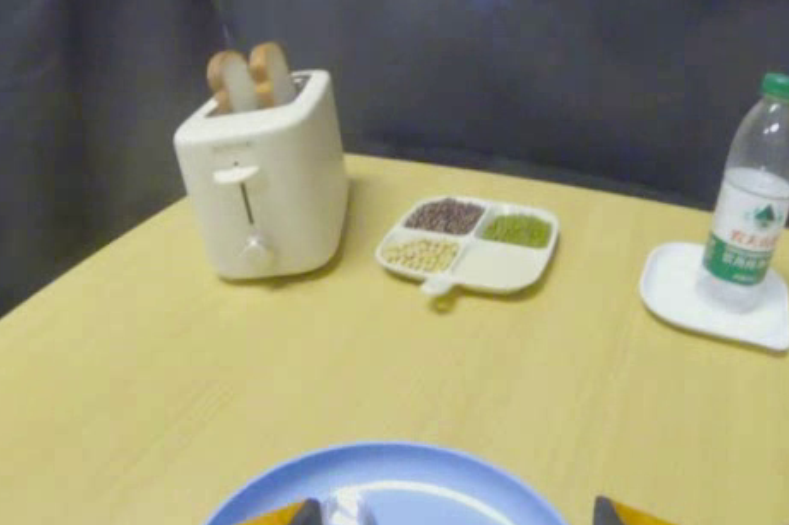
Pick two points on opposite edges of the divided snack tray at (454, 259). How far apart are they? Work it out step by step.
Physical size ≈ 17.4 cm
Opposite edges: (377, 245), (555, 245)
Apparent size = 555 − 377 = 178 px
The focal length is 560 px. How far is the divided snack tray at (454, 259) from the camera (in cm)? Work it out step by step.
Distance = focal length × physical size ÷ apparent size = 560 × 17.4 ÷ 178 = 54.7 cm
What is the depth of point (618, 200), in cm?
65.9
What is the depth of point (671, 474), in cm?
32.5
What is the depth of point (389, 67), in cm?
74.7
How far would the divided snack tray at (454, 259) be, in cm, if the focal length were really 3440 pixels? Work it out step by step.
Distance = focal length × physical size ÷ apparent size = 3440 × 17.4 ÷ 178 = 336.3 cm
